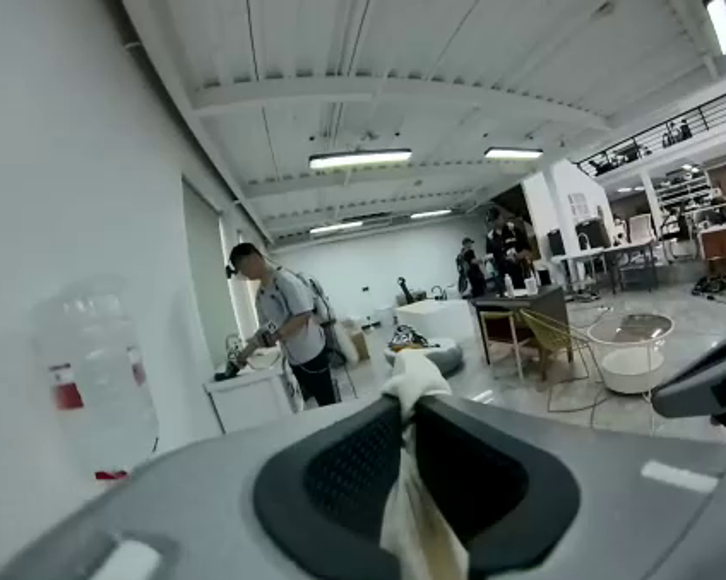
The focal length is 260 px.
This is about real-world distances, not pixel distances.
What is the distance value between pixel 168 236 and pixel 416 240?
437.9cm

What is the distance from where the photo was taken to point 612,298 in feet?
9.22

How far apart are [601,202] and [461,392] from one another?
4921mm

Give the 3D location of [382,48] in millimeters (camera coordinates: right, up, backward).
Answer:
(84, 1768, -1440)

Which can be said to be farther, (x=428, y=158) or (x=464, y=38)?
(x=428, y=158)

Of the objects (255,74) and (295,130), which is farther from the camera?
(295,130)

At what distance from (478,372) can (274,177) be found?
11.226 ft

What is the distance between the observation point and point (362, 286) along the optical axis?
505.0 centimetres

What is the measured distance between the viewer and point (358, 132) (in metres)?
2.57

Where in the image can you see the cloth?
(422, 555)

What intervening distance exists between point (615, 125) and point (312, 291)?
4.79 metres

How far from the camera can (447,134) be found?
2848 mm

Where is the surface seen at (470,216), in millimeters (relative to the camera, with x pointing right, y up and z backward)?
(2324, 1612, -5176)

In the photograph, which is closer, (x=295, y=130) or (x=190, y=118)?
(x=190, y=118)

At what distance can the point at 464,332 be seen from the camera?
11.250ft

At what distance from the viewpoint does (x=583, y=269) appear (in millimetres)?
3519

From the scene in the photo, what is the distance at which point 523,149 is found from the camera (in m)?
2.99

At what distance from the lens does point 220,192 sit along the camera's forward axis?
8.962ft
